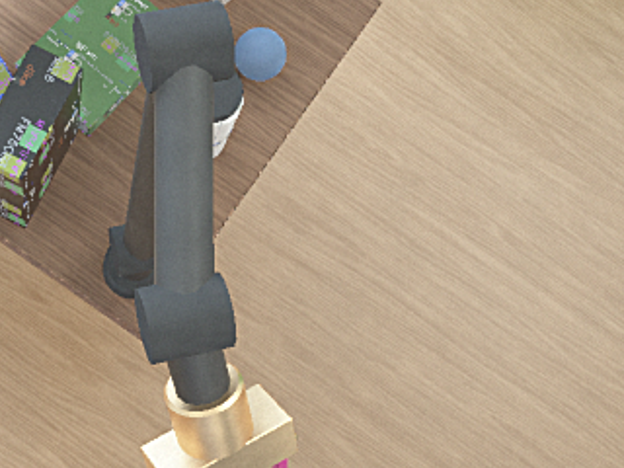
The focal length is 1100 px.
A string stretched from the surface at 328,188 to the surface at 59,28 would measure 83 centimeters.
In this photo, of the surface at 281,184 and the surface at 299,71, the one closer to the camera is the surface at 299,71.
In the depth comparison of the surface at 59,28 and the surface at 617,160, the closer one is the surface at 59,28.
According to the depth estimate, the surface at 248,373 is 198 centimeters from the camera.
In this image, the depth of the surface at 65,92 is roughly 118 centimeters.
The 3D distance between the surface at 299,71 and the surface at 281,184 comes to 63 centimeters.
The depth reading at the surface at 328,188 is 211 centimeters.
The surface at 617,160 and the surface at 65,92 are 138 centimeters apart.
